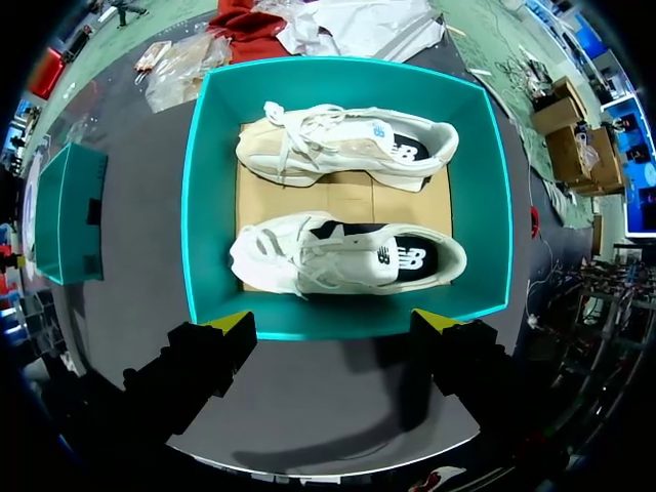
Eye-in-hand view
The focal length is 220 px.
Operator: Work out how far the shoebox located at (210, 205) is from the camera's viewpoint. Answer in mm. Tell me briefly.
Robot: 226 millimeters, roughly.
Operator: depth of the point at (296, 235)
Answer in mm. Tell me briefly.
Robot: Around 243 millimeters.
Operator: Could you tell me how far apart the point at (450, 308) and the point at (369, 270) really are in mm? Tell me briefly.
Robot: Around 112 millimeters.
